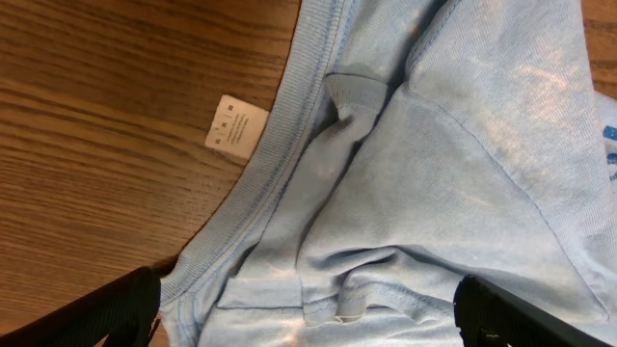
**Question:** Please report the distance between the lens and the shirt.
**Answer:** 13.8cm.

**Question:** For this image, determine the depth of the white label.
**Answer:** 14.6cm.

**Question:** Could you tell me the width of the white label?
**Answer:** 2.3cm.

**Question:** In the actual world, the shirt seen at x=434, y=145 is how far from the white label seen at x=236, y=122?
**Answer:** 9.0cm.

